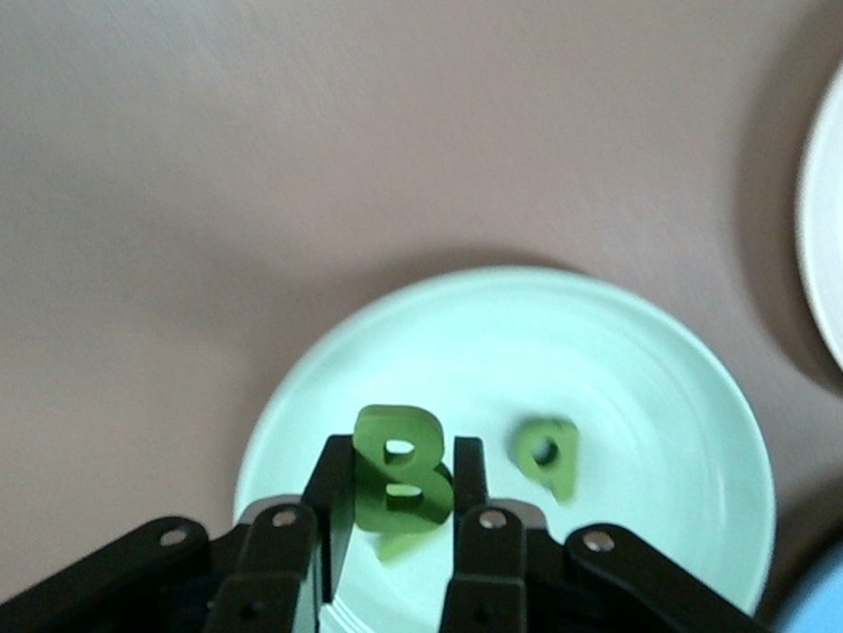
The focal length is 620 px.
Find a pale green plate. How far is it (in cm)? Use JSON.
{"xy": [492, 347], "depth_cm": 23.4}
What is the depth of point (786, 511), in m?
0.26
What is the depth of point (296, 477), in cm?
23.1
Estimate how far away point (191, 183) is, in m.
0.23
